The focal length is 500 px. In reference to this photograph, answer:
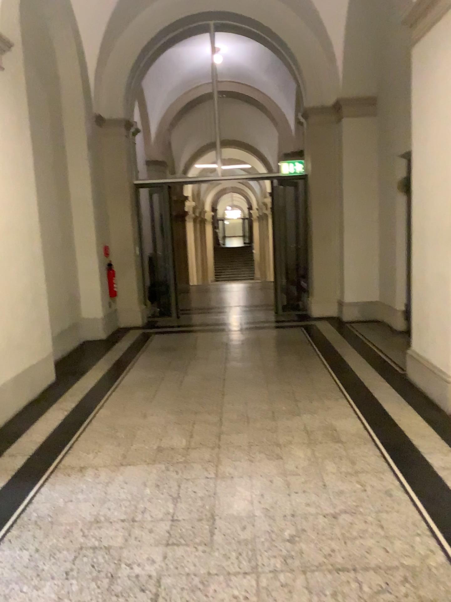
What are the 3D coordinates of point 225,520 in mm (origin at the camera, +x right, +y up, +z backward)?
(-5, -1078, -2439)

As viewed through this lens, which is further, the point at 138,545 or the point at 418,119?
the point at 418,119

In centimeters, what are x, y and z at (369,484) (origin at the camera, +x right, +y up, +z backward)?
(77, -100, -270)

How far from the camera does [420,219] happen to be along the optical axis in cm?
402

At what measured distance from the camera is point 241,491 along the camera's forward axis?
269 centimetres

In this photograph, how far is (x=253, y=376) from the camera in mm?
4723

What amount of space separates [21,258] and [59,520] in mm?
2560

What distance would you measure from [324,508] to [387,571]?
50 centimetres

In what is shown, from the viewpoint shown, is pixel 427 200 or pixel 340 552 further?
pixel 427 200

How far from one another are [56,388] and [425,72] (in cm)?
408

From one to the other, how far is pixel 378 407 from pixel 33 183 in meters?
3.57

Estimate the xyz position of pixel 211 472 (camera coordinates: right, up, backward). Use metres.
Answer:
(-0.09, -1.01, -2.92)

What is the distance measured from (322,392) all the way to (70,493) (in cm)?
221

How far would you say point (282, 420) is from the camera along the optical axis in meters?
3.63

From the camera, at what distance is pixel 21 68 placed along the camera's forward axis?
14.4 ft

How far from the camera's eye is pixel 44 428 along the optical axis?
3.71 m

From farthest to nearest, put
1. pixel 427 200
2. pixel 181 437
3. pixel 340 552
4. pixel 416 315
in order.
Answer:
pixel 416 315 → pixel 427 200 → pixel 181 437 → pixel 340 552

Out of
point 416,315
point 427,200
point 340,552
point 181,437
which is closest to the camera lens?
point 340,552

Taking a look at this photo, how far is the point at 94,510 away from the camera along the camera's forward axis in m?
2.58

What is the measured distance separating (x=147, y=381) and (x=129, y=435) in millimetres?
1198

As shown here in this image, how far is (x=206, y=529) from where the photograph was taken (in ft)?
7.78

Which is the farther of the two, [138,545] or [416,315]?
[416,315]

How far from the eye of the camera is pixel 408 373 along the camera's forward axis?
14.1 feet
